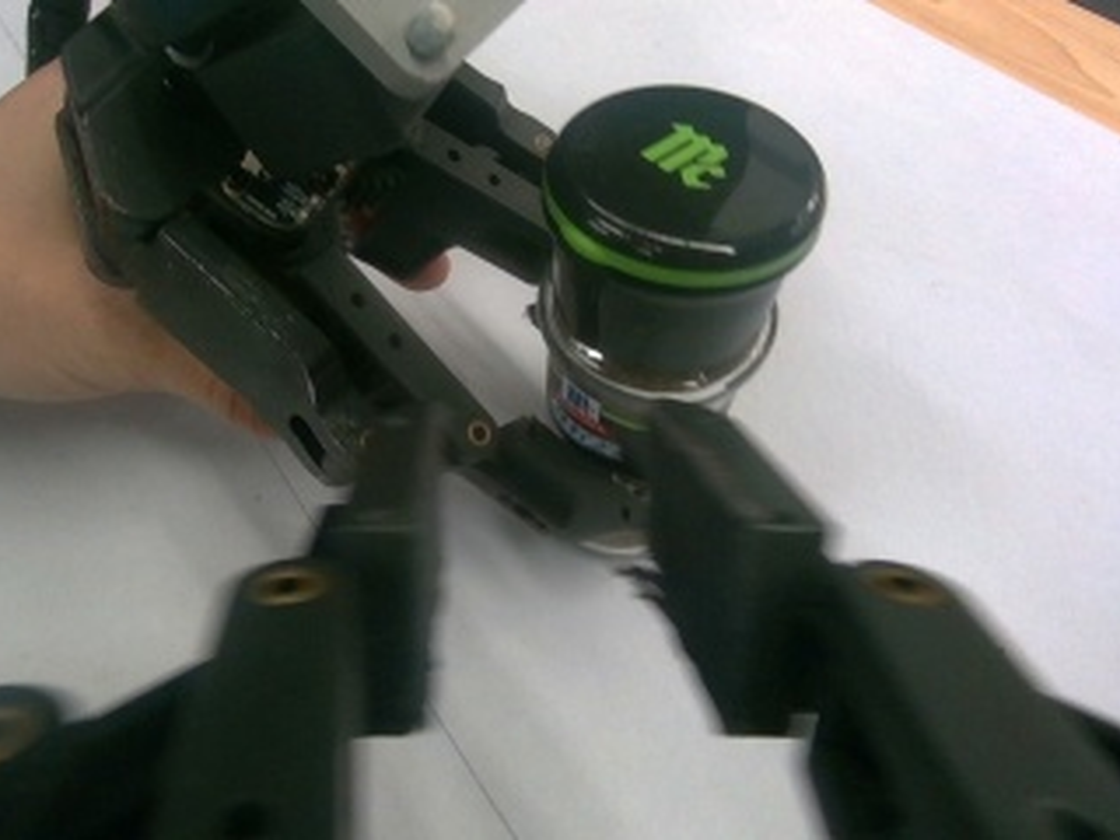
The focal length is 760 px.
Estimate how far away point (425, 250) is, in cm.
18.1
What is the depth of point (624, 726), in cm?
17.1
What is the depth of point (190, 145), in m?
0.119
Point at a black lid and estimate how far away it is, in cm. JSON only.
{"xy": [684, 173], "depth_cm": 10.7}
